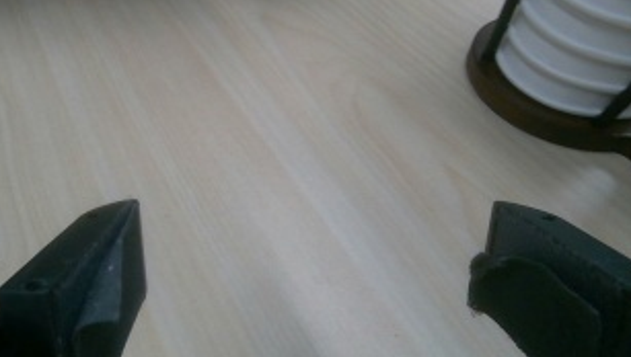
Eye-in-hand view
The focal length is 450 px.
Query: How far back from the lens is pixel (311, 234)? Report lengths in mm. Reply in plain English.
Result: From the lens, pixel (311, 234) is about 190 mm away.
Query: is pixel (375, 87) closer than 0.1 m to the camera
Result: No
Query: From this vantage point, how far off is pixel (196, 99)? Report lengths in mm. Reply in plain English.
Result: The z-distance from the camera to pixel (196, 99) is 235 mm.
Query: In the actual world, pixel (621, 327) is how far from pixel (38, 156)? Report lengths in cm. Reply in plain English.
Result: In the real scene, pixel (621, 327) and pixel (38, 156) are separated by 22.4 cm, point to point.
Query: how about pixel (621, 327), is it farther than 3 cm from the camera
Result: Yes
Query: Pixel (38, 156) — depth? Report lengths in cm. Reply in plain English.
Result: From the viewpoint of this photo, pixel (38, 156) is 20.2 cm away.
